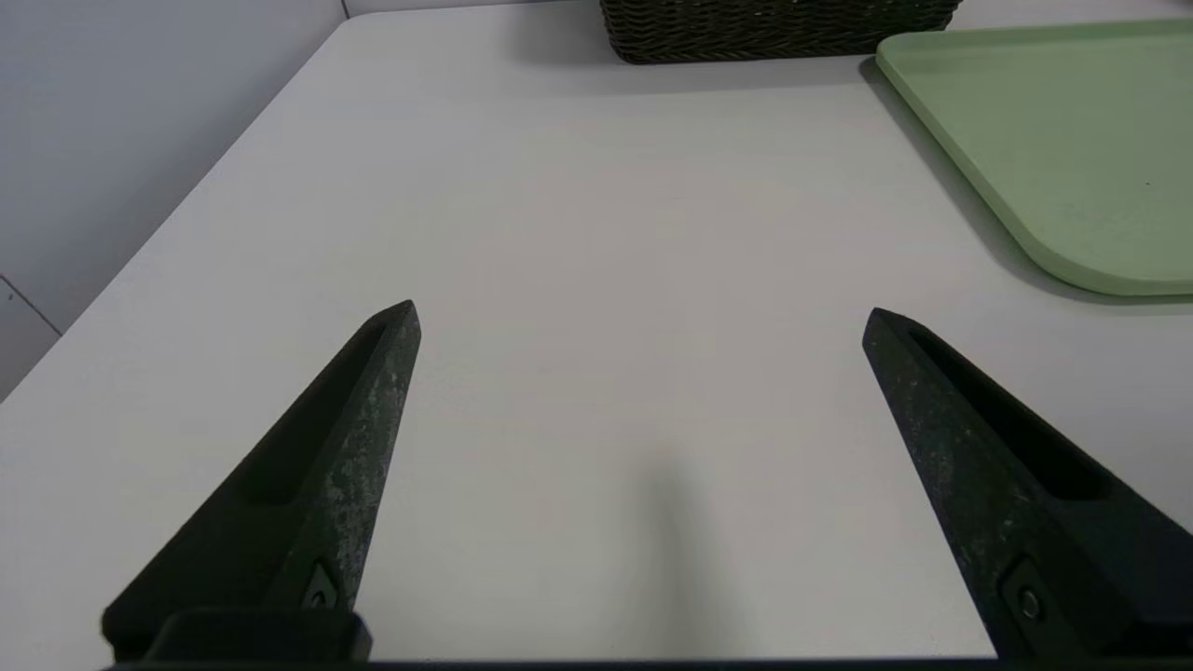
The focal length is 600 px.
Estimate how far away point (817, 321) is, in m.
0.240
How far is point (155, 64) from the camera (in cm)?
35.3
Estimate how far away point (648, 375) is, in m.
0.225
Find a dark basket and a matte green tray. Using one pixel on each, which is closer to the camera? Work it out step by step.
Dark basket: pixel (665, 31), depth ≈ 40.7 cm
Matte green tray: pixel (1054, 105), depth ≈ 34.8 cm
Compare the depths: 34.8 < 40.7
Closer: matte green tray
